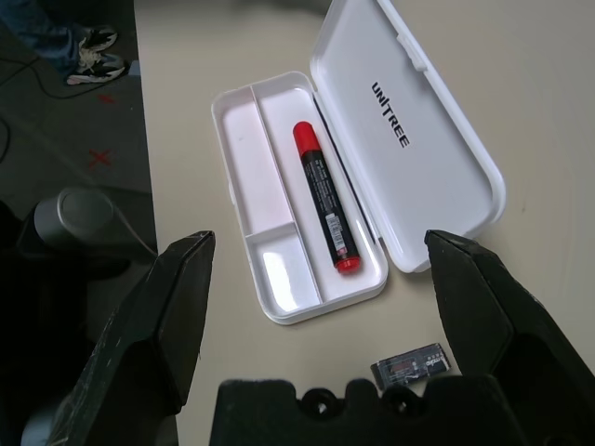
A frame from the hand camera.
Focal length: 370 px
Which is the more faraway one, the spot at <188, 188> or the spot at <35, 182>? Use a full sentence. Comparing how far the spot at <188, 188> and the spot at <35, 182> are from the camera, the farther is the spot at <35, 182>.
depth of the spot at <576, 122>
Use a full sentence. Seen from the camera, the spot at <576, 122> lies at a depth of 26.6 cm.
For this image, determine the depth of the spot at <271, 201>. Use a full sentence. The camera is separated from the spot at <271, 201> by 26.9 cm.
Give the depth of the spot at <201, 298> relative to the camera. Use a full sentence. The distance between the lens and the spot at <201, 298> is 10.7 cm.
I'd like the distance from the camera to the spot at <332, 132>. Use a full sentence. By my estimate, the spot at <332, 132> is 27.6 cm from the camera.
